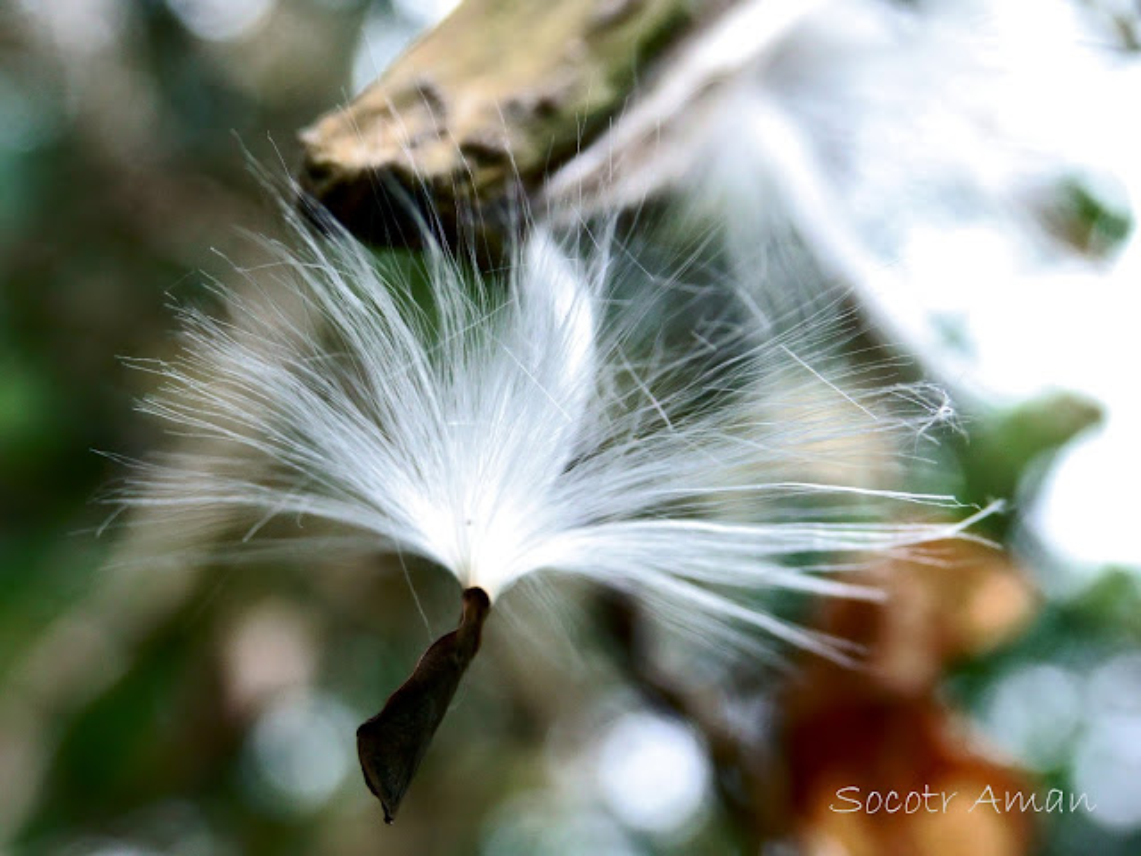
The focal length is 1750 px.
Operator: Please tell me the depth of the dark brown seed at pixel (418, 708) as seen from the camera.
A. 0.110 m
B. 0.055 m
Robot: A
